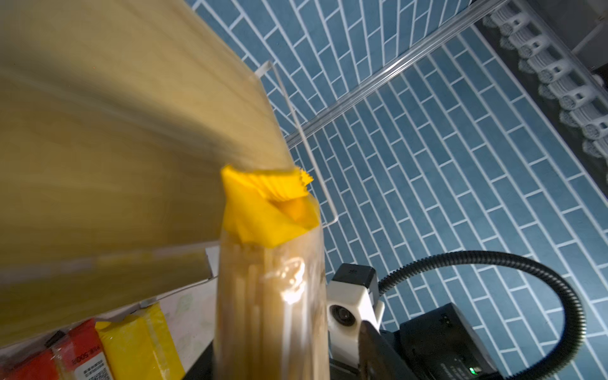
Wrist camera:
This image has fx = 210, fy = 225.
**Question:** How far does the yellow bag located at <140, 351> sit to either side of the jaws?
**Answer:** Left by 0.232 metres.

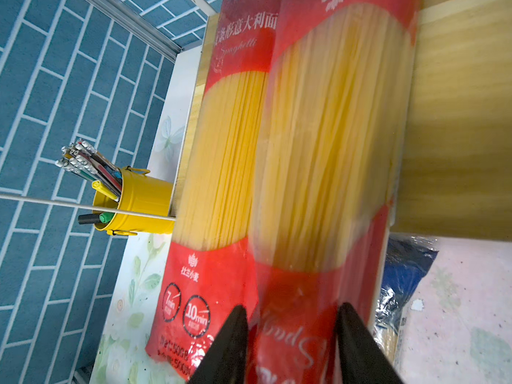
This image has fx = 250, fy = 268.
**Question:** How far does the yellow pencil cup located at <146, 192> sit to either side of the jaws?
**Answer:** Left by 0.225 metres.

